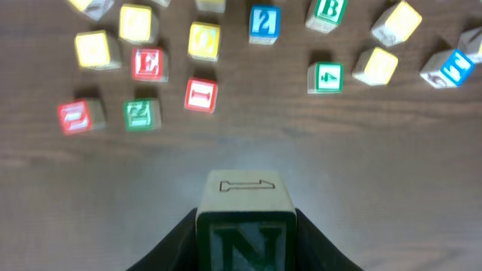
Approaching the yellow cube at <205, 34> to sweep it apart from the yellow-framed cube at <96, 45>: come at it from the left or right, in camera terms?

Left

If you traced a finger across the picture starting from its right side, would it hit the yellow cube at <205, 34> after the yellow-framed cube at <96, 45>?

No

